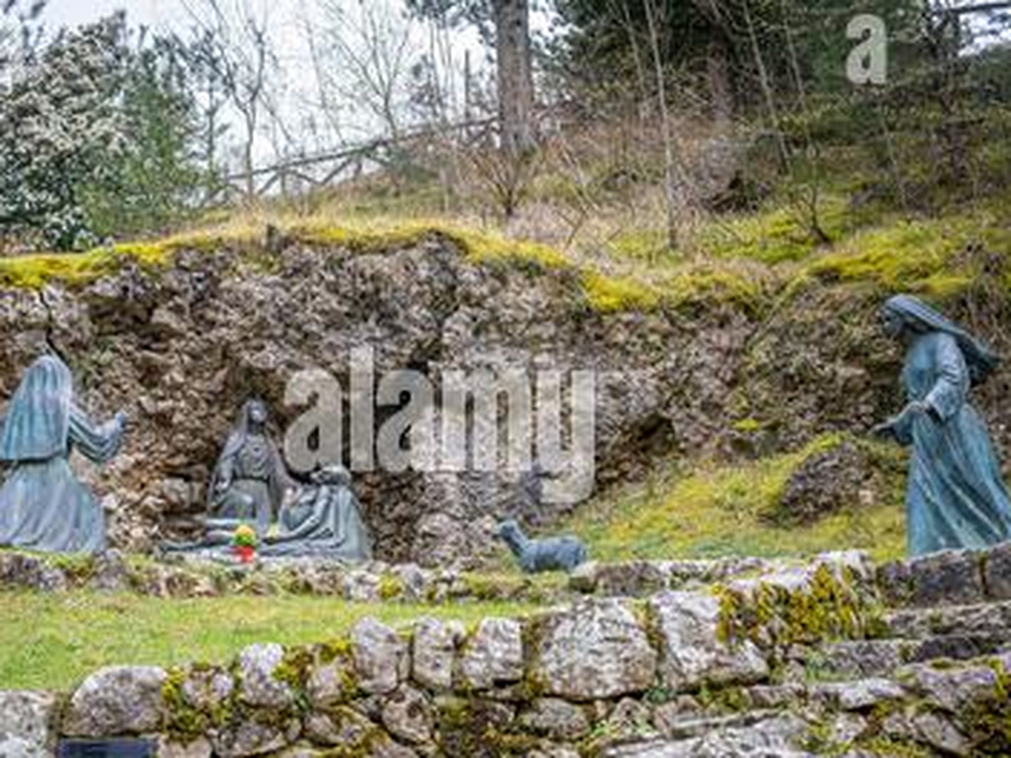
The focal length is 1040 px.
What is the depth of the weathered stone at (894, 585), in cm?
676.8
